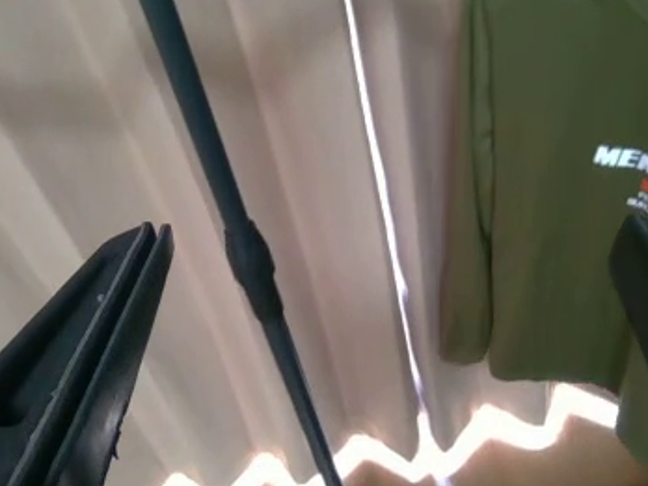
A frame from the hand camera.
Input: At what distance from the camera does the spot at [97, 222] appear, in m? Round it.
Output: 0.71 metres
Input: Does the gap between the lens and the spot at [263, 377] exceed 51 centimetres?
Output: yes
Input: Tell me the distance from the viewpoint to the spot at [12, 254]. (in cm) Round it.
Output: 73 centimetres
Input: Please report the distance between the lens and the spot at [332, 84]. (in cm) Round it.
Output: 64 centimetres
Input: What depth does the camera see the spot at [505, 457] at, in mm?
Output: 1126 millimetres
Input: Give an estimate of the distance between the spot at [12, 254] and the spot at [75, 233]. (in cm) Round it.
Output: 8 centimetres
